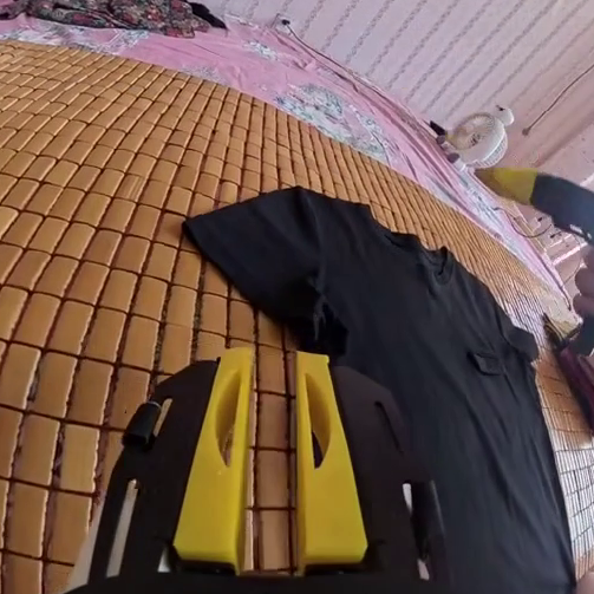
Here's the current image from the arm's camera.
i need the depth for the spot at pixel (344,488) It's about 6.7 centimeters away.
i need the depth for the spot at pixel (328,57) It's about 126.8 centimeters away.
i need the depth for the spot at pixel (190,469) It's about 6.9 centimeters away.
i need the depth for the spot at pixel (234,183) It's about 35.5 centimeters away.
